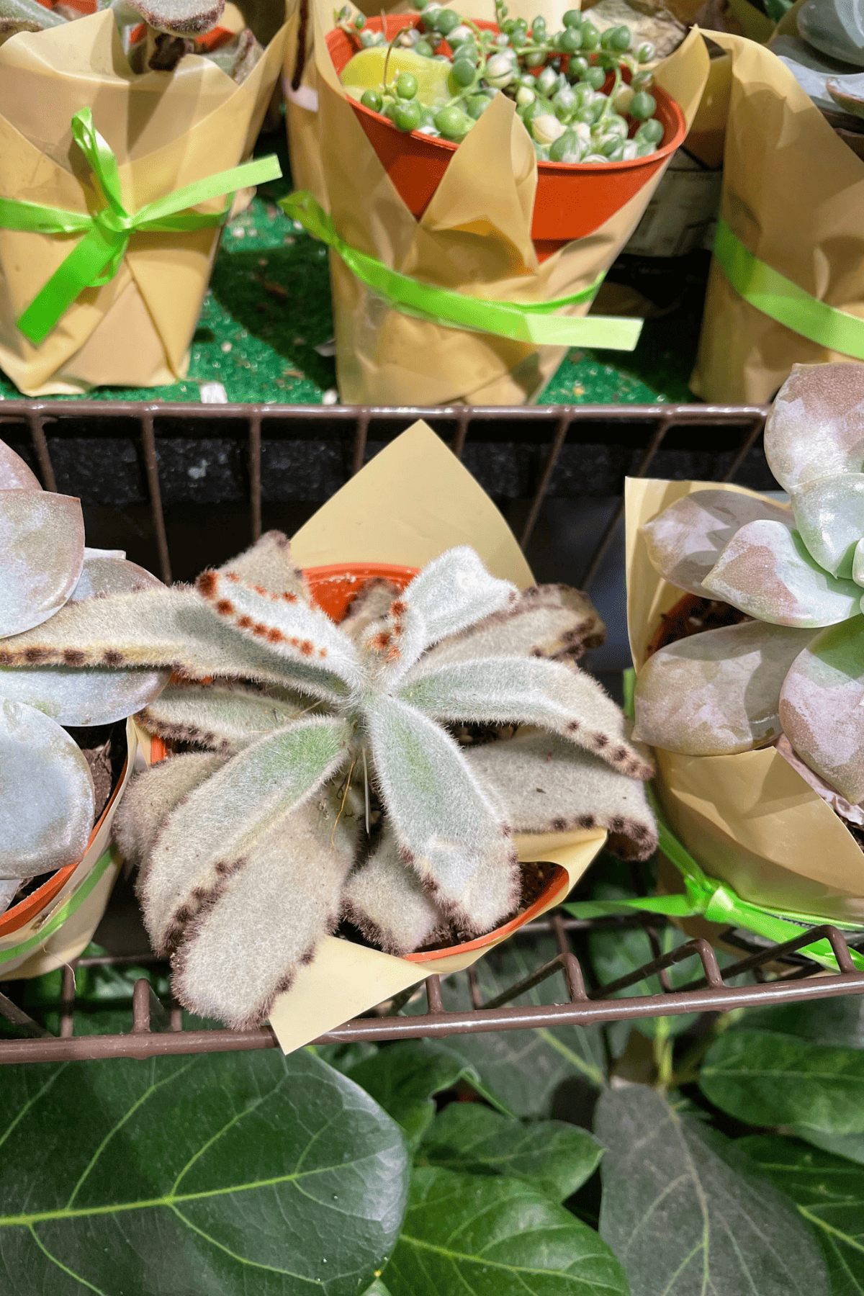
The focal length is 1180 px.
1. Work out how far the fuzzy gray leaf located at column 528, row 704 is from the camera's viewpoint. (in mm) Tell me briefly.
Its depth is about 240 millimeters.
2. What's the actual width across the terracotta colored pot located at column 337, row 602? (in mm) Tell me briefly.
It measures about 80 millimeters.
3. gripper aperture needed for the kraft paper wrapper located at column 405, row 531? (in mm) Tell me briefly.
Something like 103 millimeters.
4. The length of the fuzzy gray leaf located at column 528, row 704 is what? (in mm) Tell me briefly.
My estimate is 53 millimeters.
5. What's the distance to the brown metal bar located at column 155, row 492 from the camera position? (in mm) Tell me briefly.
Depth: 312 millimeters.
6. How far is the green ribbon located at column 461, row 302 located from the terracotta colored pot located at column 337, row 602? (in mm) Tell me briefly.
Around 85 millimeters.
